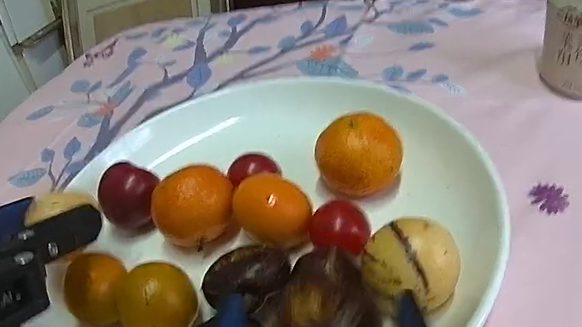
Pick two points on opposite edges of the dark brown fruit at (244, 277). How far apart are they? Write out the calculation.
True size ≈ 3.8 cm
Endpoints: (211, 305), (279, 248)
Size in the image = √((279 − 211)² + (305 − 248)²) = 89 px
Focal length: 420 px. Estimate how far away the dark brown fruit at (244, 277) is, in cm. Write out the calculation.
Distance = focal length × true size / size in the image = 420 × 3.8 / 89 = 17.9 cm
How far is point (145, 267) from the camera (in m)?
0.17
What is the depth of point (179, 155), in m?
0.28
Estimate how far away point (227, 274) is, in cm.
17.3
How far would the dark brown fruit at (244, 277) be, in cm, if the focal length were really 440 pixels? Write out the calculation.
Distance = focal length × true size / size in the image = 440 × 3.8 / 89 = 18.8 cm
